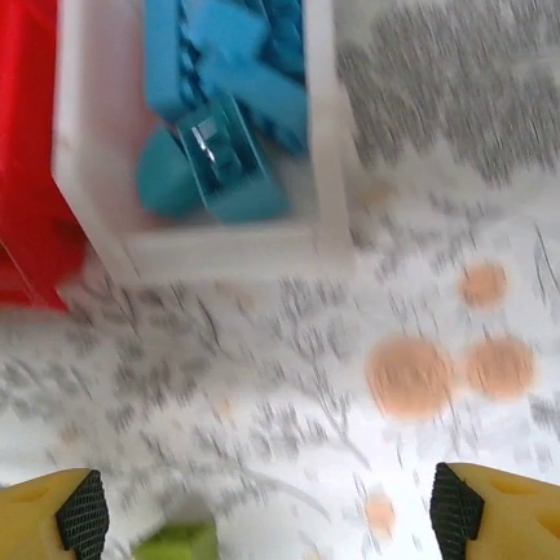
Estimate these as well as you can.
The arm's lateral step to align the jaws with the blue lego at 239,190 is 10 millimeters to the left.
The arm's lateral step to align the jaws with the white bin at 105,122 is 74 millimeters to the left.
The arm's lateral step to align the jaws with the lime green lego at 173,559 is 42 millimeters to the left.
The forward distance from the fingertips along the approach axis to the white bin is 181 millimeters.
Ignoring sideways offset, the blue lego at 239,190 is ahead of the fingertips along the tool axis by 157 millimeters.
For the jaws to point directly at the white bin, the camera frame direction is up.
The gripper's remaining advance to be level with the lime green lego at 173,559 is 92 millimeters.
